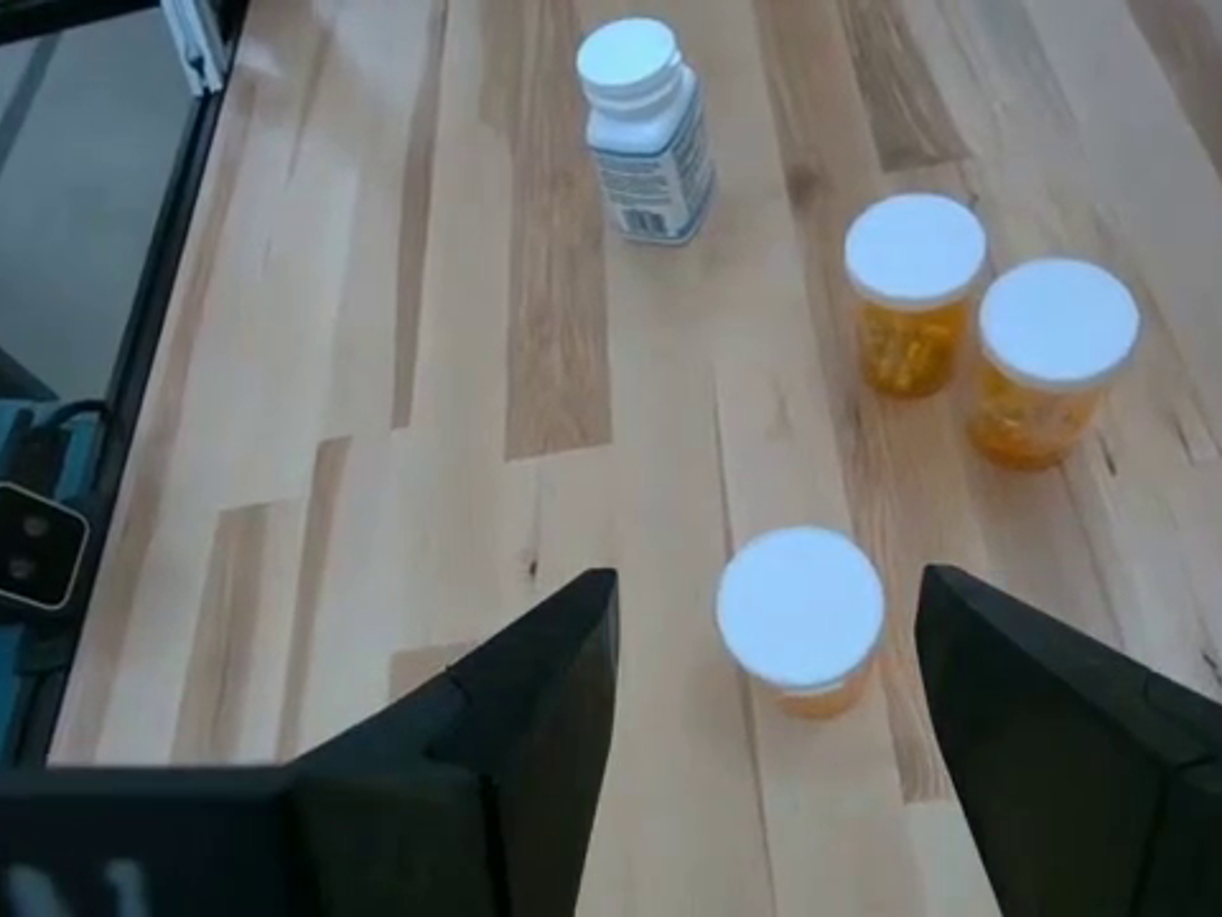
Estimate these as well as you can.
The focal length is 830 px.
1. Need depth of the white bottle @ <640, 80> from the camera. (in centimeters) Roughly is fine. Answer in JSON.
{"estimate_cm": 31}
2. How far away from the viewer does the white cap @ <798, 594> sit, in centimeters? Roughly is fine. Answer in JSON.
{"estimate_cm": 23}
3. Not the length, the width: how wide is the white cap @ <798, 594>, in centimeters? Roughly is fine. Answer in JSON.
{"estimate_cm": 4}
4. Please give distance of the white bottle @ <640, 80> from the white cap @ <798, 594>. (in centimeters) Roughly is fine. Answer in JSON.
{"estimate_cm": 20}
